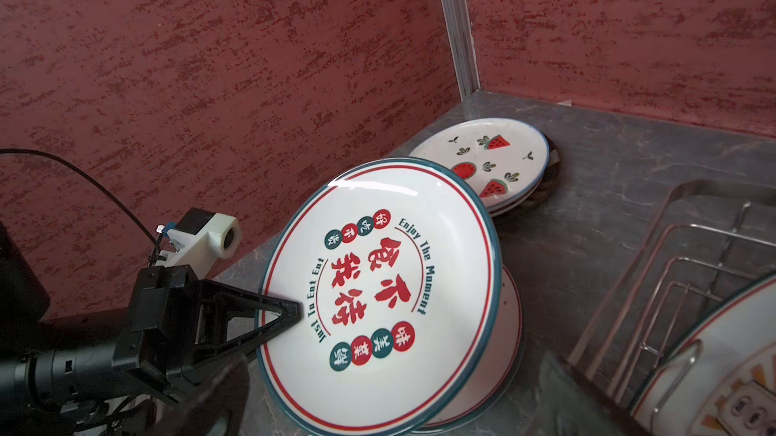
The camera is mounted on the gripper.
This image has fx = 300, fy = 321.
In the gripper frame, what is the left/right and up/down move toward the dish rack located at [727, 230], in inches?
The sideways and vertical offset from the gripper's axis to the dish rack located at [727, 230] is 12.5 in right and 2.2 in down.
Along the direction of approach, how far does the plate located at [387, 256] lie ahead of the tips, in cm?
About 13.7 cm.
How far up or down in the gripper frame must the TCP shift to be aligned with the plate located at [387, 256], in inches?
The up/down move of the end effector in its own frame that lines it up with the plate located at [387, 256] is 2.3 in down.
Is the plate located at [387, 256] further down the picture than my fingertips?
No.
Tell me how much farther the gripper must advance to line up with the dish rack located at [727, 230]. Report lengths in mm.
The dish rack located at [727, 230] is 170 mm ahead.
